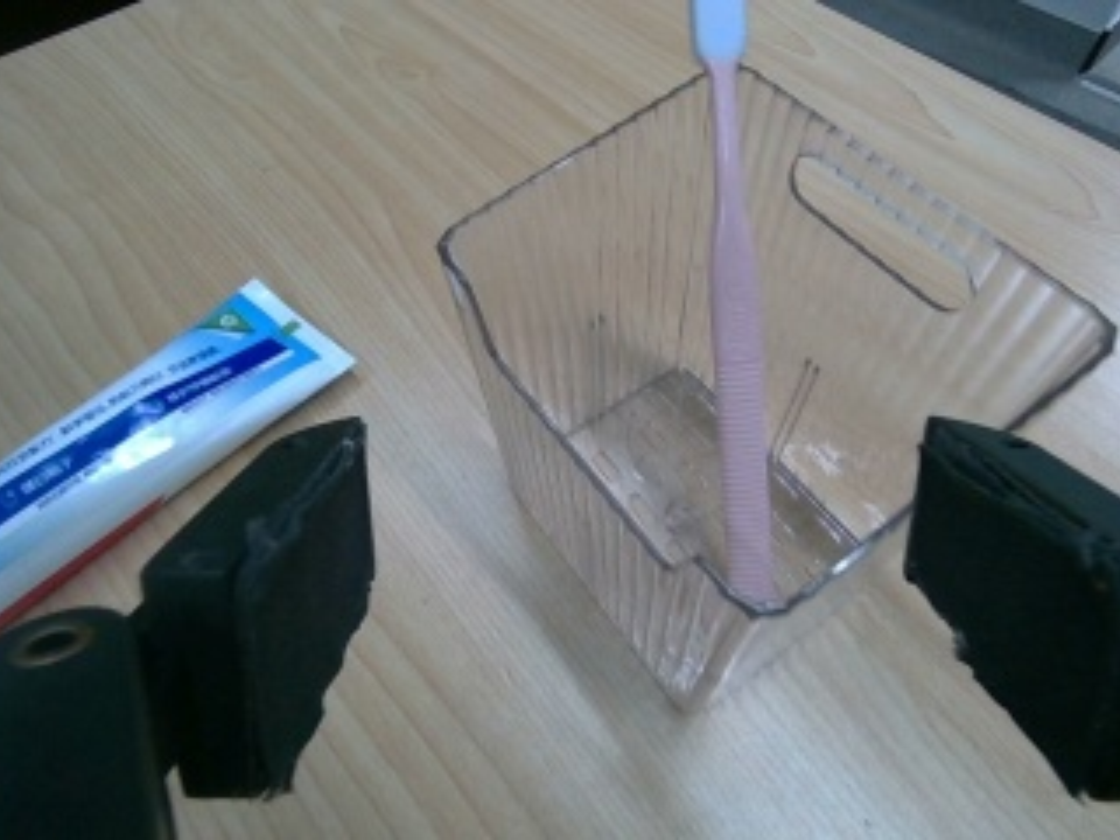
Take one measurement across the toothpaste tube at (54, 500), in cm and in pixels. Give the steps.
Real span ≈ 3.9 cm
Endpoints: (18, 452), (96, 555)
Span in the image = √((96 − 18)² + (555 − 452)²) = 129 px
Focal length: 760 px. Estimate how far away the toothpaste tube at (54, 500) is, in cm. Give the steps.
Depth = focal length × real span / span in the image = 760 × 3.9 / 129 = 23.0 cm
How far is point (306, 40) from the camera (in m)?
0.406
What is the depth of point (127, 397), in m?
0.250
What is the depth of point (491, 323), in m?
0.201
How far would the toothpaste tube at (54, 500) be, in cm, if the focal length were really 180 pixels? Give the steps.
Depth = focal length × real span / span in the image = 180 × 3.9 / 129 = 5.4 cm
